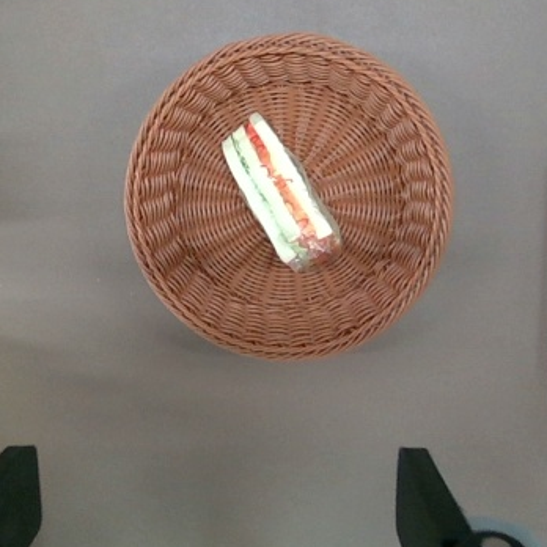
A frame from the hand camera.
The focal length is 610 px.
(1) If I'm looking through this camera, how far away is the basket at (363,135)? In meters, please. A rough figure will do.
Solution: 0.57 meters.
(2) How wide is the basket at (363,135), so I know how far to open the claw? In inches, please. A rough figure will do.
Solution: 11 inches.
